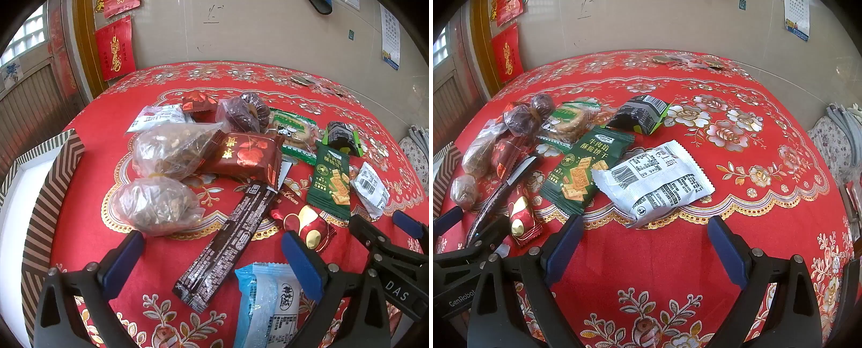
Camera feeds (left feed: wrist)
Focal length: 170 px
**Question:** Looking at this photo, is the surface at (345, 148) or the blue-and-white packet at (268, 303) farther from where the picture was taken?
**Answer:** The surface at (345, 148)

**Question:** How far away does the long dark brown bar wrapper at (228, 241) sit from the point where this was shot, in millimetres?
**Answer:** Around 100 millimeters

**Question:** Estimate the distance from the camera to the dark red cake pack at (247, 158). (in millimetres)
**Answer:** Around 118 millimeters

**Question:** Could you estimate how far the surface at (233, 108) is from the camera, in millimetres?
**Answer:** Around 144 millimeters

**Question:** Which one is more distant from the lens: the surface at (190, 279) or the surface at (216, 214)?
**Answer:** The surface at (216, 214)

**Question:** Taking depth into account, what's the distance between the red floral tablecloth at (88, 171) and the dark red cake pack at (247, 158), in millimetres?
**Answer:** Around 175 millimeters

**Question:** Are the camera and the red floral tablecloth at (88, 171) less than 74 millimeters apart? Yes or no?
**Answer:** No

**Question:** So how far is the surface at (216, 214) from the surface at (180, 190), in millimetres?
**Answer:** Around 39 millimeters

